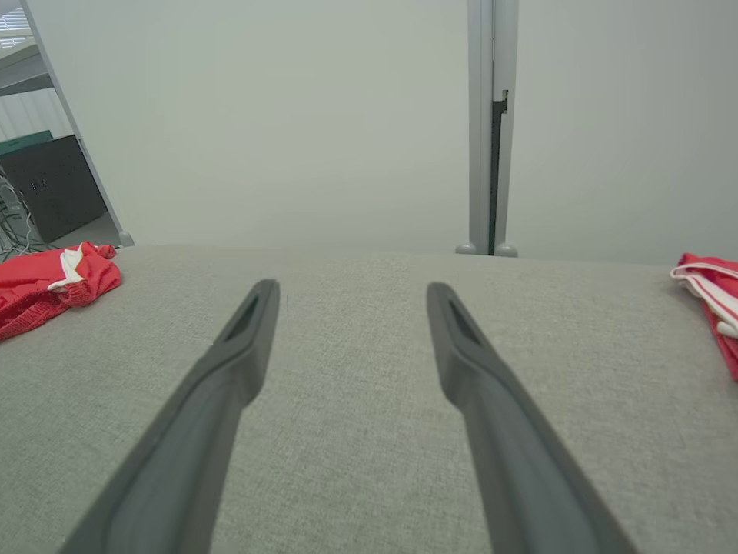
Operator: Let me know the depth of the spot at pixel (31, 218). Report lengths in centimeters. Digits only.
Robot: 169.4
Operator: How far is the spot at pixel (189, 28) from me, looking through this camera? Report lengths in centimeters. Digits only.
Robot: 67.9
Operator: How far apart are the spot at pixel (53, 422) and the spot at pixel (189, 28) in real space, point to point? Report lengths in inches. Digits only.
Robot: 28.3
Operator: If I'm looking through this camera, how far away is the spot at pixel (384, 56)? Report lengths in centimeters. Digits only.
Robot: 59.1
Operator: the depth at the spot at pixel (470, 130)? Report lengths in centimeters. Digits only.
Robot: 60.4
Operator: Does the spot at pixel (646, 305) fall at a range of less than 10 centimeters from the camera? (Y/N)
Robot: N
